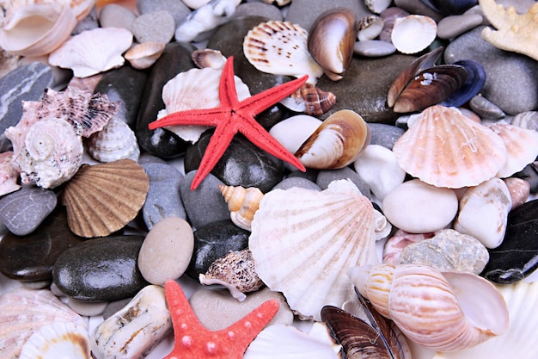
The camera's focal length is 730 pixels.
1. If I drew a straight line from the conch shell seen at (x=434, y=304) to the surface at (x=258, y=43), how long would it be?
That's roughly 9.5 in.
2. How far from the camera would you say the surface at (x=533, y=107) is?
The surface at (x=533, y=107) sits about 19.5 in away.
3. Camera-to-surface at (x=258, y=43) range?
Looks like 20.8 in.
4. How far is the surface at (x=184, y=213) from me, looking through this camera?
About 18.8 in from the camera.
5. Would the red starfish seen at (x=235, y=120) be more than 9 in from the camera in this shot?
yes
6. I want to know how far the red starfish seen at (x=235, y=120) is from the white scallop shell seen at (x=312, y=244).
Around 4.0 in, point to point.
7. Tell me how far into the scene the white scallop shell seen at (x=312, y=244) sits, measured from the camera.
Its depth is about 17.1 in.
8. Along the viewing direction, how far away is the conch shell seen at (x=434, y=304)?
Its depth is about 14.9 in.
